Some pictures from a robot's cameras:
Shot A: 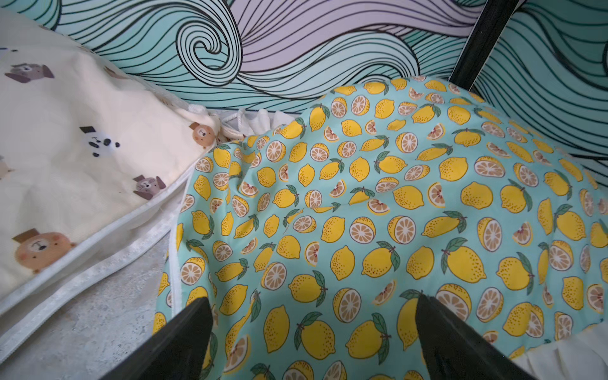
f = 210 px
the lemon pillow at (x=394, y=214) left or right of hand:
right
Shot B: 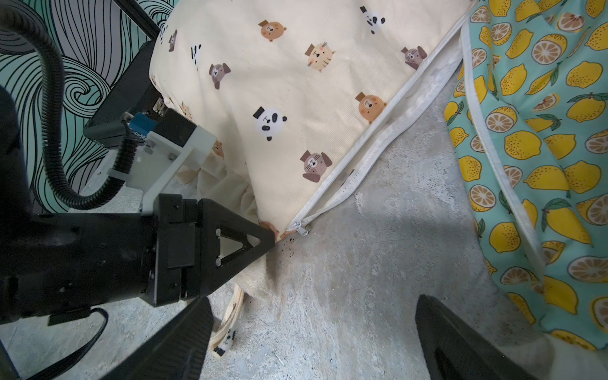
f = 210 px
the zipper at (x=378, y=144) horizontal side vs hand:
right
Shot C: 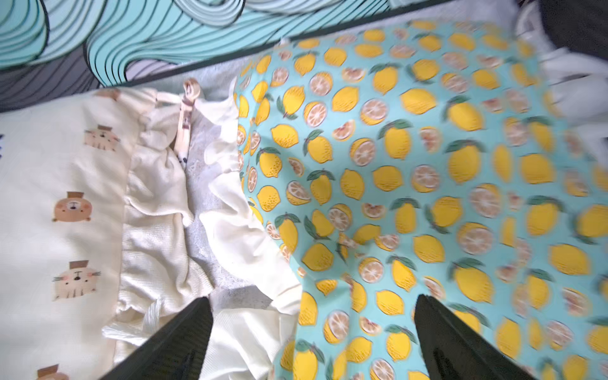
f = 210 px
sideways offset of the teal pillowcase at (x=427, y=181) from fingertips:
9 cm to the right
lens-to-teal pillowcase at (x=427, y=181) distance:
16 cm
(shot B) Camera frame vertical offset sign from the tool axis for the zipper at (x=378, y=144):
up
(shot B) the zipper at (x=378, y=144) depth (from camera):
24 cm
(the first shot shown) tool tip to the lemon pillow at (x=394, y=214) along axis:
8 cm
